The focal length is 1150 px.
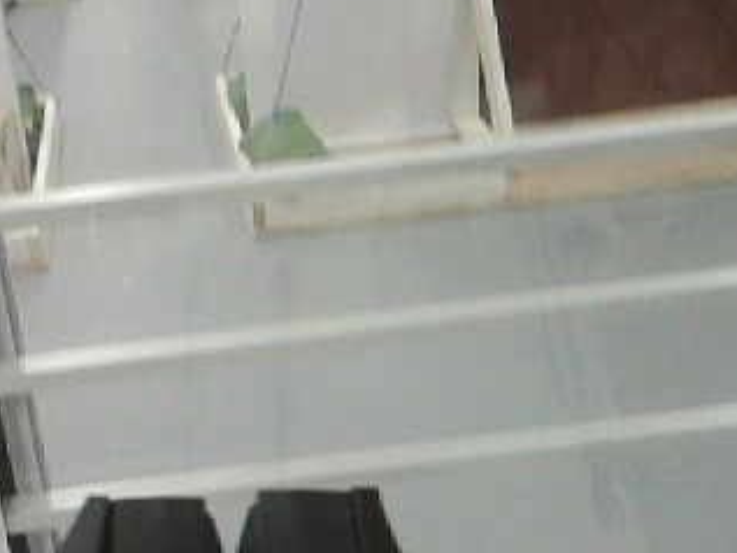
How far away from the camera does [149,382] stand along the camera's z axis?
1.476 feet

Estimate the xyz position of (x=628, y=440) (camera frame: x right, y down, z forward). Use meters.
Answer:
(0.106, 0.067, 0.488)

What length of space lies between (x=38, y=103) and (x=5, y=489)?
0.156m

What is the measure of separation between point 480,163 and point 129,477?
0.637 feet

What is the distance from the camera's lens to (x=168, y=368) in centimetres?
44.8

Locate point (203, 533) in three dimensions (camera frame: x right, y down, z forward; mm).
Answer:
(-15, 23, 102)

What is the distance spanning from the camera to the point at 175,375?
449 millimetres

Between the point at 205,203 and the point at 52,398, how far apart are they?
99mm

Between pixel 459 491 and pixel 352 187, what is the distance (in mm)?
150

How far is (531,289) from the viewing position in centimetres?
44.6

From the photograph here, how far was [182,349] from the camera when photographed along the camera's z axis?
44.5cm

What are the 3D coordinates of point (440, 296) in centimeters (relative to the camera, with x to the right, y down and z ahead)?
(2.7, 0.8, 44.4)

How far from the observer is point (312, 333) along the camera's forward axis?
447 mm

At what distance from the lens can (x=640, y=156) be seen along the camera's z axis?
1.518 feet

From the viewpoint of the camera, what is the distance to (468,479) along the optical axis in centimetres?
49.1

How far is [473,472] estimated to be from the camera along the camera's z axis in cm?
48.9

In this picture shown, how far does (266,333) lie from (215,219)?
0.163ft
